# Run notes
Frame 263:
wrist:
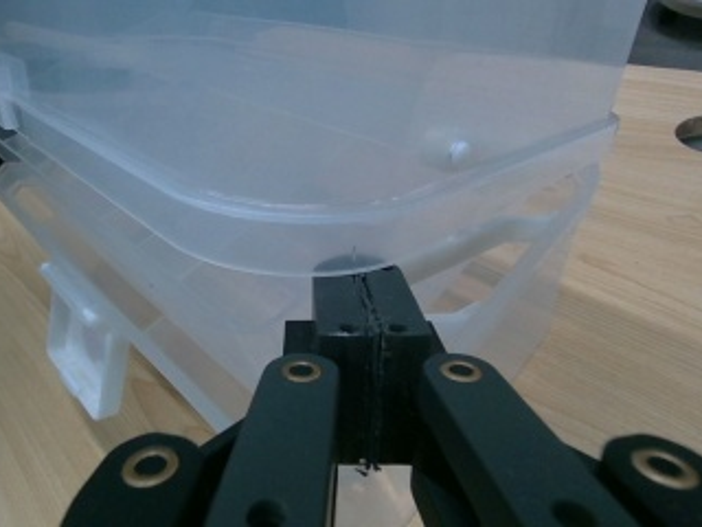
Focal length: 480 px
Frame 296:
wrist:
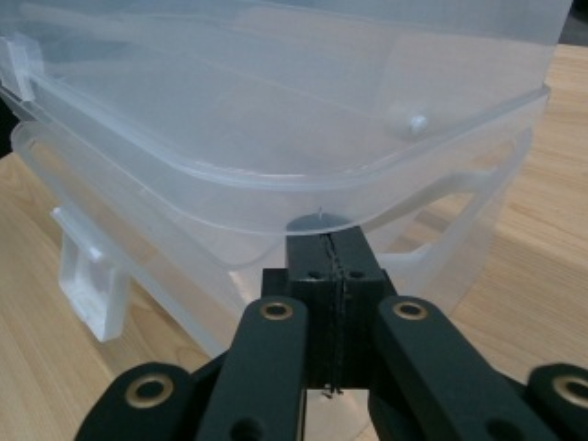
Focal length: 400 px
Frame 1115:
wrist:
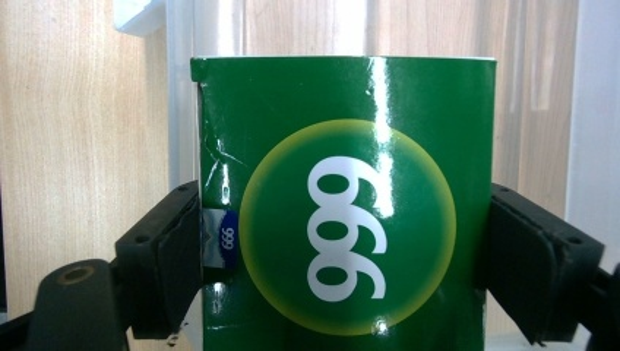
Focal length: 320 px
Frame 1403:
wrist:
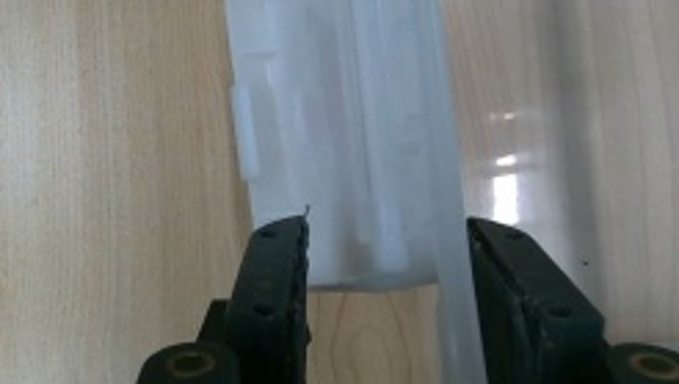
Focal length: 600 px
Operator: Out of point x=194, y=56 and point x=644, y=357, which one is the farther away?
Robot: point x=194, y=56
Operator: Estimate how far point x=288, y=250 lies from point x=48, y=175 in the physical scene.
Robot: about 4.6 inches
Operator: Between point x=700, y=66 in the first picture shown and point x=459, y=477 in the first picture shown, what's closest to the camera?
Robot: point x=459, y=477 in the first picture shown
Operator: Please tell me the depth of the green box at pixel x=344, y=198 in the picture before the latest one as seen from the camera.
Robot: about 3.0 inches
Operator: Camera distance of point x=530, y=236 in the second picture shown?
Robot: about 10.6 inches
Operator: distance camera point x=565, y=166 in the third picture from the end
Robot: about 12.0 inches
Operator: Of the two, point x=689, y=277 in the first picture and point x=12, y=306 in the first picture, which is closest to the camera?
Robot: point x=689, y=277 in the first picture
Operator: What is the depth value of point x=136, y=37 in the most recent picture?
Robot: about 7.1 inches
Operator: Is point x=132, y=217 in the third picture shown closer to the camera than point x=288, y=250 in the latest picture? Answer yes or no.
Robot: no
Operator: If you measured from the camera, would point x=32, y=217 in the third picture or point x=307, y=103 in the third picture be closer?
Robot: point x=307, y=103 in the third picture
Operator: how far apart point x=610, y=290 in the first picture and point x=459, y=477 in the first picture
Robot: about 10.0 inches
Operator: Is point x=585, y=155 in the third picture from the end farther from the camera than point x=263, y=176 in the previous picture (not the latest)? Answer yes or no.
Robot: yes
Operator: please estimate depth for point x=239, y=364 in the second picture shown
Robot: about 2.4 inches
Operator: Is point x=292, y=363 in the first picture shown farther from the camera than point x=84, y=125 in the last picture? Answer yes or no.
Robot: no
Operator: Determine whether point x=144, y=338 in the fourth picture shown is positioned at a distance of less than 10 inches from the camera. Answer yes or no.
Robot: yes
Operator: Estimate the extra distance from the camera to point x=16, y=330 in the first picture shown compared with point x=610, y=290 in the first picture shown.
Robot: about 2.4 inches
